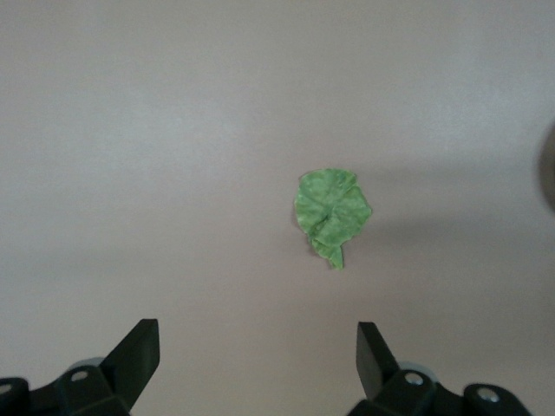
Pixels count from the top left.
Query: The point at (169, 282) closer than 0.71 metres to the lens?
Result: Yes
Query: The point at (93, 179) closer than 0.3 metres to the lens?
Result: No
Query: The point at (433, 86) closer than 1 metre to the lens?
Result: Yes
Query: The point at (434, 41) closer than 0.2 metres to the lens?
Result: No
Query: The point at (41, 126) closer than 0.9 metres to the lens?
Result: Yes
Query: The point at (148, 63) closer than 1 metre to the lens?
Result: Yes
